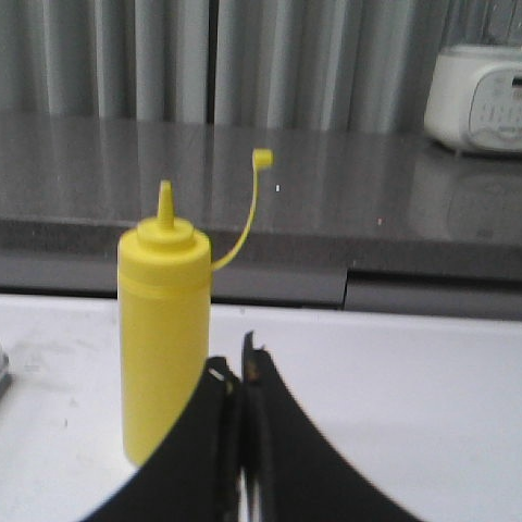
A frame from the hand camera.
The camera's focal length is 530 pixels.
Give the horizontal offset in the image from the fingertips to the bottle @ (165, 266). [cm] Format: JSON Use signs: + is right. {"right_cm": -4.4}
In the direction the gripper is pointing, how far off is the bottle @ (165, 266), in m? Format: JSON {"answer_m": 0.210}
